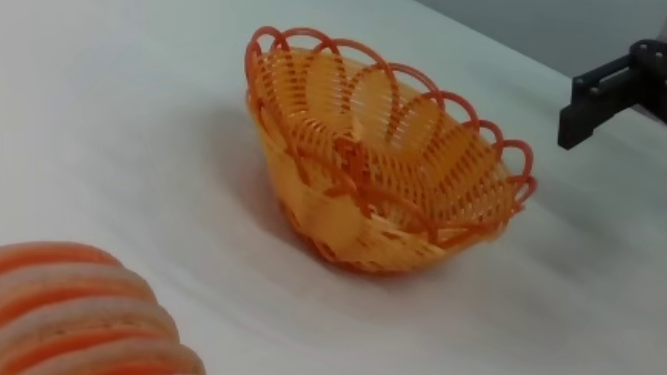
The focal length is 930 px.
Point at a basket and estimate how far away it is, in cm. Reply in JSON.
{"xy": [415, 183], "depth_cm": 45.7}
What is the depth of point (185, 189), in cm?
38.4
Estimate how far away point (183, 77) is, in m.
0.494
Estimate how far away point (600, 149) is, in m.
0.660
